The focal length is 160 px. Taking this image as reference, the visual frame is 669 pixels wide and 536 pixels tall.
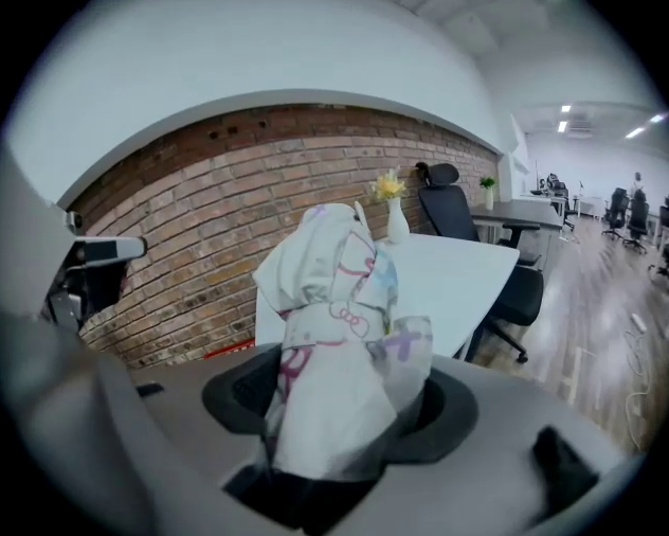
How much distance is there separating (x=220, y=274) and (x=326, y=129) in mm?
763

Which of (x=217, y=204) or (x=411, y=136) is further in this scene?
(x=411, y=136)

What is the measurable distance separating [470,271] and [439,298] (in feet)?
0.51

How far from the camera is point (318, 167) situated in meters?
0.61

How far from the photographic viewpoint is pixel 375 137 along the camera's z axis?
0.67m

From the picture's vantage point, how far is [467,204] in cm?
86.5

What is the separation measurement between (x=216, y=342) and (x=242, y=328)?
0.15 meters

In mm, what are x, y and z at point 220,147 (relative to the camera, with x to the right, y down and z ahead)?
(-429, -450, 438)

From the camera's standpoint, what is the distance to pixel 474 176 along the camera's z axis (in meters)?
1.17

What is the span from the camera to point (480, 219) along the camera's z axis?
0.88 metres

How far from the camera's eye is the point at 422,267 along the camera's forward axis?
0.44 metres

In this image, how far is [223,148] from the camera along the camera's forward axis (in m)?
0.45

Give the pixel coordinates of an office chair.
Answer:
(521, 298)

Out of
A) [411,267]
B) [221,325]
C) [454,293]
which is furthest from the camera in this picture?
[221,325]

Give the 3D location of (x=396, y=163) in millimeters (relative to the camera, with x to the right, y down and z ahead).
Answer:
(343, -580, 758)

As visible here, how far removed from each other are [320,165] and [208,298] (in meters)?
0.73

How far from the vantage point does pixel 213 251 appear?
0.53 meters

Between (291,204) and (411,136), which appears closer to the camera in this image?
(291,204)
